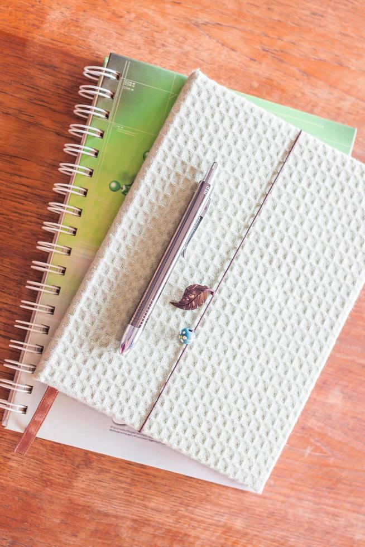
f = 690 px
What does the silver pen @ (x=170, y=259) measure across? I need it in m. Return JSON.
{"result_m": 0.009}
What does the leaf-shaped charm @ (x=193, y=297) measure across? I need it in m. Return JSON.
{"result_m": 0.015}
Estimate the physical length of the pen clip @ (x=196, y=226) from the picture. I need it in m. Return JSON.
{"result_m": 0.042}
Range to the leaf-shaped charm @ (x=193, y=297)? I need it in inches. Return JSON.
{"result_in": 18.0}
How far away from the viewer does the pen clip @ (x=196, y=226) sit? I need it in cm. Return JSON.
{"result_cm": 46.3}
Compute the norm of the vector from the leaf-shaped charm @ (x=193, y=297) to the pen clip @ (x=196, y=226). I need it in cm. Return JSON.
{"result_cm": 4.8}
